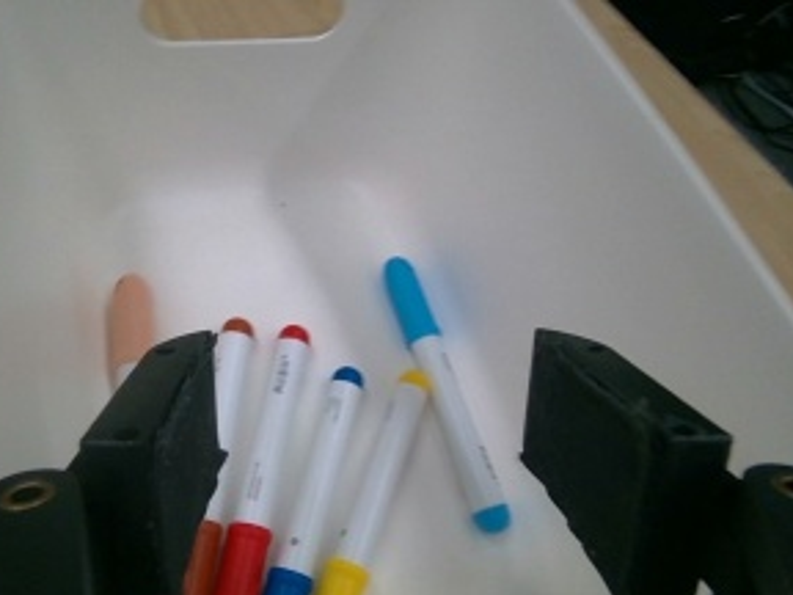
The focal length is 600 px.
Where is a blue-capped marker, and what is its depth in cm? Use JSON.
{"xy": [414, 312], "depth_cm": 27.8}
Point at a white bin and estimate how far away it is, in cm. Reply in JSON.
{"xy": [444, 136], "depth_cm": 26.9}
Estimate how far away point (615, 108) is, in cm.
18.3
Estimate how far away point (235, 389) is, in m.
0.26
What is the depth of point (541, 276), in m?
0.23
